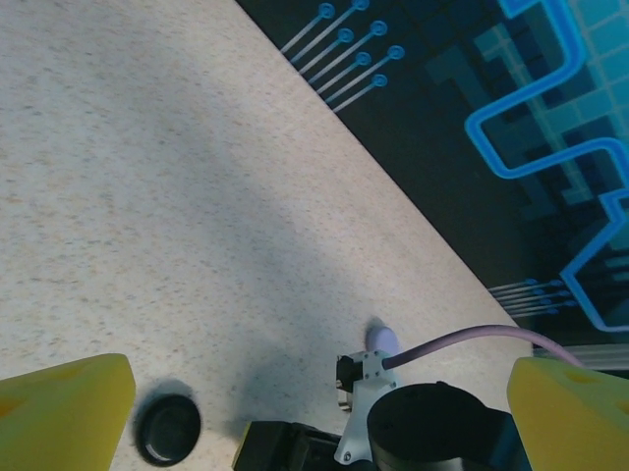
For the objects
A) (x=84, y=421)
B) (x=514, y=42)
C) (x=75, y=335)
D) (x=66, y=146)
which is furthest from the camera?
(x=514, y=42)

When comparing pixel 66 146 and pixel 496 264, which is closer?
pixel 66 146

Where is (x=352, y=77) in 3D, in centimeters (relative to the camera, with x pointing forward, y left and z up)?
(52.2, -5.2, 21.7)

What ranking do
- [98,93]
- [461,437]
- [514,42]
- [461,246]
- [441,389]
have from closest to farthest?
[461,437] → [441,389] → [98,93] → [514,42] → [461,246]

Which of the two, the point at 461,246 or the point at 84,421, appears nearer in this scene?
the point at 84,421

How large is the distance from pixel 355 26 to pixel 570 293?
2.086ft

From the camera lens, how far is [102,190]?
1.005 feet

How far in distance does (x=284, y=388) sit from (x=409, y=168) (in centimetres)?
39.5

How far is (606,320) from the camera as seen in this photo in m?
0.761

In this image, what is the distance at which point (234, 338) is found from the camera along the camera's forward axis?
0.354 metres

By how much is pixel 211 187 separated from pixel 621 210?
0.589 meters

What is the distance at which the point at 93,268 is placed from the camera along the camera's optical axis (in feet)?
0.941

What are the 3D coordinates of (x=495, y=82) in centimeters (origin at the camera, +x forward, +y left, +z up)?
(47.5, -22.7, 19.1)

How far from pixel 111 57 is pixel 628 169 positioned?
63.7 cm

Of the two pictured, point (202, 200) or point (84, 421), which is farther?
point (202, 200)

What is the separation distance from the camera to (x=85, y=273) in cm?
28.2

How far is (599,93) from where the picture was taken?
0.452m

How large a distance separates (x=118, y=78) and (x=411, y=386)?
0.347 metres

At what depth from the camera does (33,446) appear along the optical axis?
62mm

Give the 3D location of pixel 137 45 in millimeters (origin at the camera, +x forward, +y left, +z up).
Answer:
(364, 171, 182)

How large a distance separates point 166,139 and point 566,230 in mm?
615

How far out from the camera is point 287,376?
1.260 feet

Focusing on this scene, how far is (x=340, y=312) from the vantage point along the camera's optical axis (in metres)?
0.462
